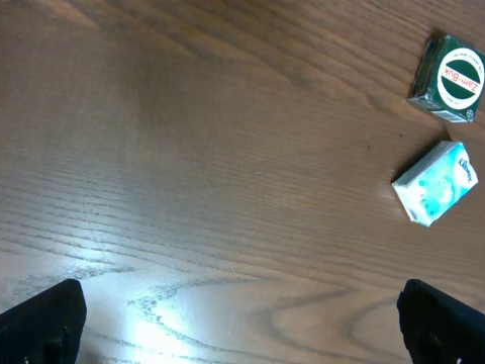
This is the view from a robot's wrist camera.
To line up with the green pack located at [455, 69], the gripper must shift right.
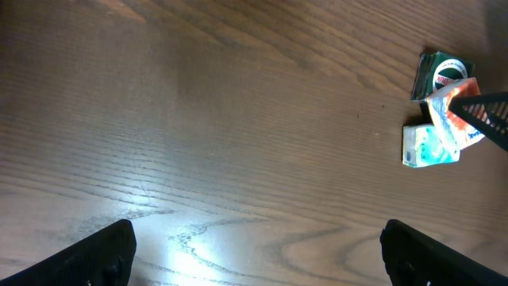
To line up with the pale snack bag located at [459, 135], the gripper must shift right.
